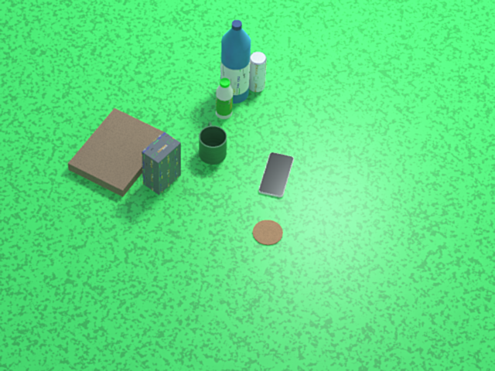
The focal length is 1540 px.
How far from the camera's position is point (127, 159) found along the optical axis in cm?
453.3

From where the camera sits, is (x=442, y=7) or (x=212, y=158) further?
(x=442, y=7)

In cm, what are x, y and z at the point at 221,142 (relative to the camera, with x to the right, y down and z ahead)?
(-7.7, -12.8, 460.2)

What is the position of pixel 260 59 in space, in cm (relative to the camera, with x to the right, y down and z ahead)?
(3.8, -37.9, 465.0)

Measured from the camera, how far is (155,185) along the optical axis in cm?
447.5

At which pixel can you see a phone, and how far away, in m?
[276,175], 4.547 m

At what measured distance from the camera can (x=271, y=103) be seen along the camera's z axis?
185.89 inches

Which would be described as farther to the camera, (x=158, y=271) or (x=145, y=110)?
(x=145, y=110)

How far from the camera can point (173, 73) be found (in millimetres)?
4785

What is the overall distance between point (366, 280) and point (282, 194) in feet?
1.227

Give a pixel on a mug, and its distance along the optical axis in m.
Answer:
(213, 144), 4.613 m

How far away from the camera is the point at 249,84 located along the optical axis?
15.531ft

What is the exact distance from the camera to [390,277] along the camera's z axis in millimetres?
4351

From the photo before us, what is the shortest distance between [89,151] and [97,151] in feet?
0.082

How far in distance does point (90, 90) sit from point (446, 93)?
1096 millimetres

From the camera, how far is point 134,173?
450.3 cm

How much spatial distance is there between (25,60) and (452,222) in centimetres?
141.3

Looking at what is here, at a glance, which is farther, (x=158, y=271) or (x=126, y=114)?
(x=126, y=114)

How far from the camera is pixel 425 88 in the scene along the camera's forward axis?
188.14 inches
